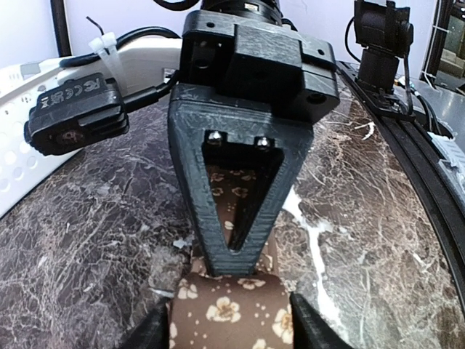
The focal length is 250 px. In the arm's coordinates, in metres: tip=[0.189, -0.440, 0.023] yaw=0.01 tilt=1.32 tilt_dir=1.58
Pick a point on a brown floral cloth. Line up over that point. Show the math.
Brown floral cloth: pixel (227, 312)
Going straight down, the gripper lands at: (232, 307)
Gap right in the image ≈ -0.002 m
Gap up in the image ≈ -0.012 m
Image right, in the arm's axes = (cos(yaw), sin(yaw)) = (cos(0.01), sin(0.01)) = (1.000, 0.010)
Image up, in the arm's axes = (-sin(yaw), cos(yaw)) = (-0.010, 1.000)
Move = gap right × image right + gap up × image up = -0.002 × (1.000, 0.010) + (-0.012) × (-0.010, 1.000) = (-0.002, -0.012) m
Target = tip + move = (0.189, -0.440) + (-0.002, -0.012) = (0.187, -0.452) m
Distance to move = √((-0.002)² + (-0.012)²) = 0.012 m
Already lined up (within 0.02 m)? 0.012 < 0.02, so yes
